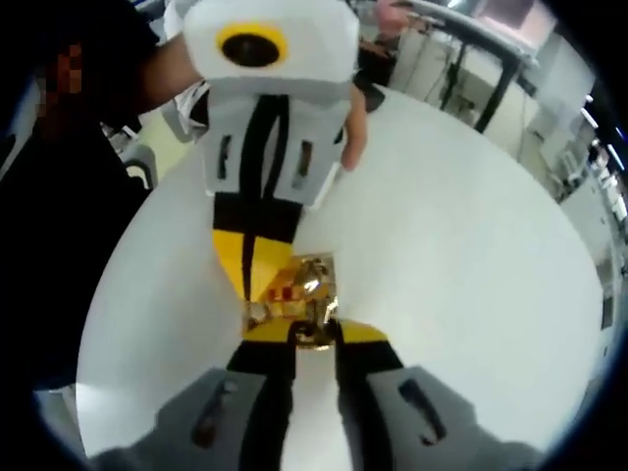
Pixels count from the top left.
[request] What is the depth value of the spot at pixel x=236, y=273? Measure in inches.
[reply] 4.6 in
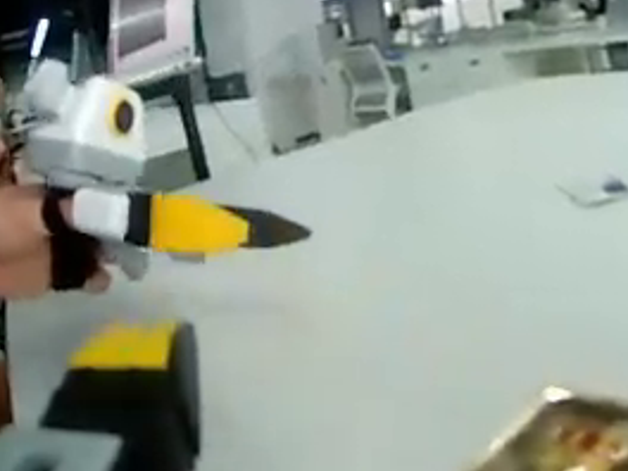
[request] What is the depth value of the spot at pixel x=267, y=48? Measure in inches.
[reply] 180.7 in
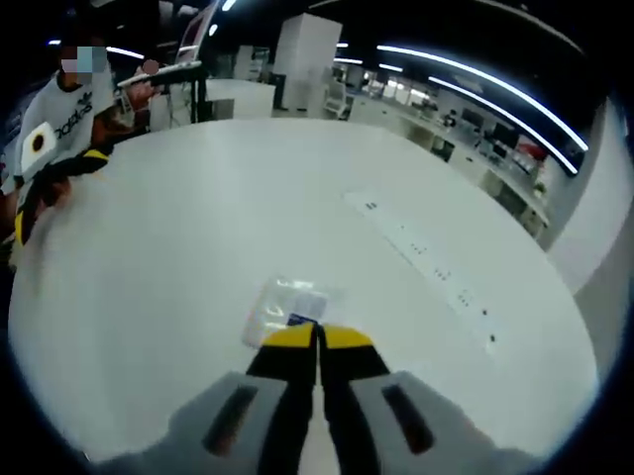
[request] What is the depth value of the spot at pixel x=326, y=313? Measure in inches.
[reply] 5.9 in
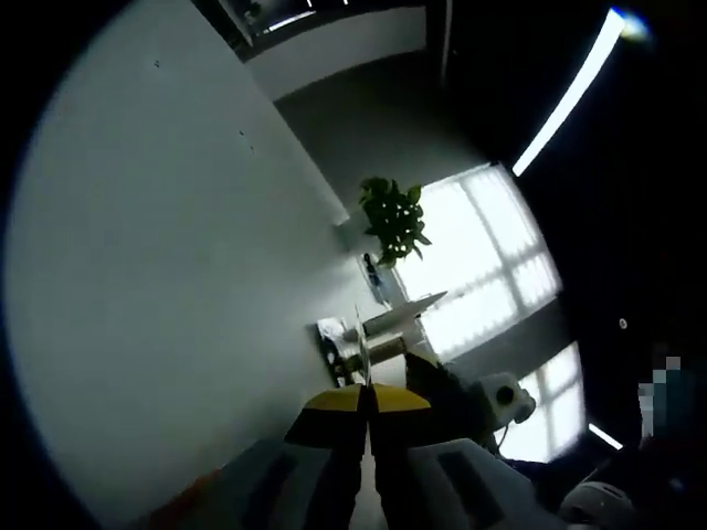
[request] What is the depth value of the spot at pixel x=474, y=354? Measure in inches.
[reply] 84.8 in
